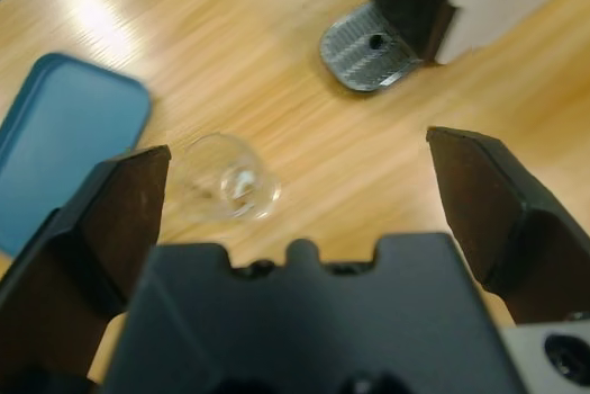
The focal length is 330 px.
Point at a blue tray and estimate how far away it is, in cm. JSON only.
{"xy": [79, 114], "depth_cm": 39.0}
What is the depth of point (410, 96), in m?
0.343
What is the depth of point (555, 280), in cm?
6.9
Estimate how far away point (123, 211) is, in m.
0.089
